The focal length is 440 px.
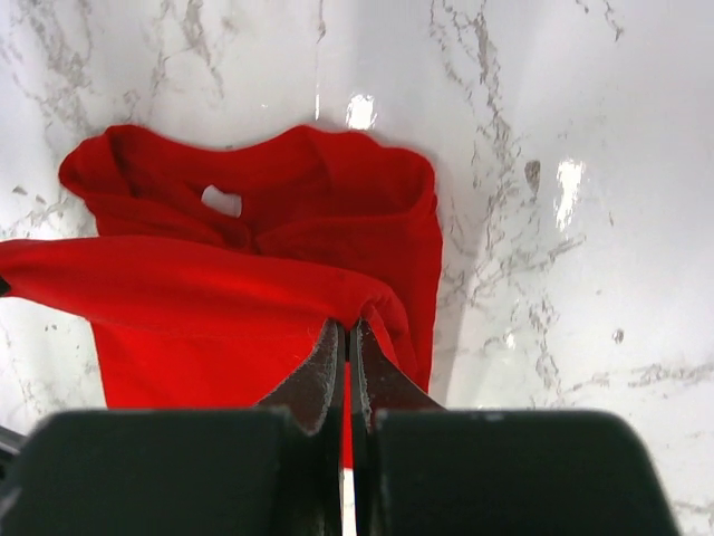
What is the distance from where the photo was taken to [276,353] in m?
0.276

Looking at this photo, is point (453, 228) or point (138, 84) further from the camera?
point (138, 84)

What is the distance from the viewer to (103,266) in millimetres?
217

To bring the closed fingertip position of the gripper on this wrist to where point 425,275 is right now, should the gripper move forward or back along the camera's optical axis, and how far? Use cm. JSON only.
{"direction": "forward", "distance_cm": 8.3}

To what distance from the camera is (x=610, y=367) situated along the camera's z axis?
0.750ft

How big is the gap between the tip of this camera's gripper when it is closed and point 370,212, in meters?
0.095

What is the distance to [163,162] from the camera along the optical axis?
260mm

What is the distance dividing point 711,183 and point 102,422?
0.753 feet

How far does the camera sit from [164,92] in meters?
0.250

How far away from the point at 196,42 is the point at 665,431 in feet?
1.073

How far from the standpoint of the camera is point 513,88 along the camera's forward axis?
0.627 ft

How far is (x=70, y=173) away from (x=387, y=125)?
0.206 m

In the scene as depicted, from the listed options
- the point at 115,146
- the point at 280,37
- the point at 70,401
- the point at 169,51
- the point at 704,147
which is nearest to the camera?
the point at 704,147

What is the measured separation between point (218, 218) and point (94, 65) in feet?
0.388

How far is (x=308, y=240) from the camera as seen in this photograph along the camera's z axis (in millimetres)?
239

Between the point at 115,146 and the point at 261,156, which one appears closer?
the point at 261,156

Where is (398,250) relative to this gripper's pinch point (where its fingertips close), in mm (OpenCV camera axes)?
(25, -30, 78)

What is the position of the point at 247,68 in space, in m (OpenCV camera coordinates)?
(-0.057, -0.105, 0.228)

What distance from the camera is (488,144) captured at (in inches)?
8.03

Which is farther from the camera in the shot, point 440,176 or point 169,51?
point 169,51

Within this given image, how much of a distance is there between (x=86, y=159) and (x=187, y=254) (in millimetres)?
126

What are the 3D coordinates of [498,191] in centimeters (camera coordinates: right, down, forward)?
(6.9, -3.8, 21.1)

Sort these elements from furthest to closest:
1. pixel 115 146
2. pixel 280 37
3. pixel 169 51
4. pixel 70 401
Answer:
1. pixel 70 401
2. pixel 115 146
3. pixel 169 51
4. pixel 280 37

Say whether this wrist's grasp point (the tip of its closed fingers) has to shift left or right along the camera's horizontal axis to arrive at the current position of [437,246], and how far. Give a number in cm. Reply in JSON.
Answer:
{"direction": "right", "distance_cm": 4.5}

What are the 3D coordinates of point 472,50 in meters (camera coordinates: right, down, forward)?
(0.052, -0.096, 0.191)

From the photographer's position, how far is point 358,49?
0.675 ft

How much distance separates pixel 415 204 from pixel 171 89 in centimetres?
15.6
